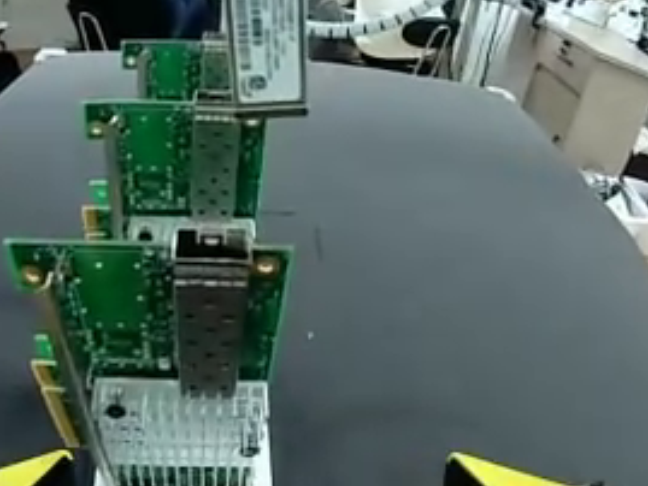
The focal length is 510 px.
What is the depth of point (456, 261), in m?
0.357
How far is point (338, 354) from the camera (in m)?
0.283
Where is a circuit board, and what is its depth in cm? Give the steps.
Position in the image: (155, 138)
Edge pixels: (114, 161), (261, 161)
Size in the image = 261 - 114 = 147 px
True size ≈ 5.3 cm
Depth = focal length · true size / size in the image = 510 · 5.3 / 147 = 18.4 cm
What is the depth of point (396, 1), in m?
1.669
